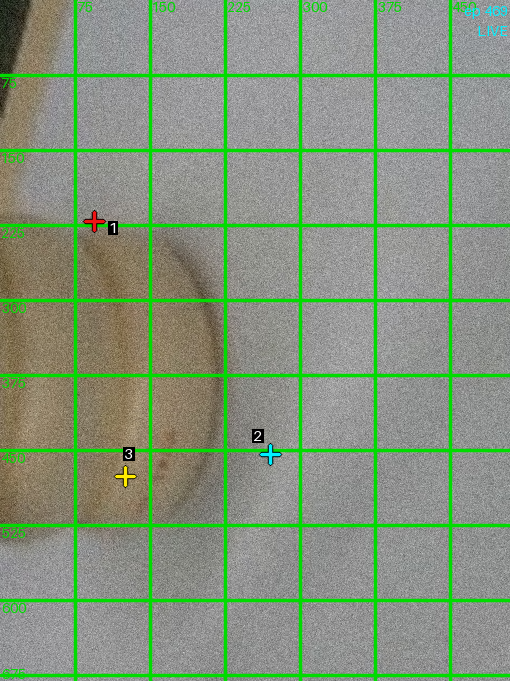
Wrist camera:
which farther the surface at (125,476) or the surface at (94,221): the surface at (94,221)
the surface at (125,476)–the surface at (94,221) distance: 0.132 meters
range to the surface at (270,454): 0.285 meters
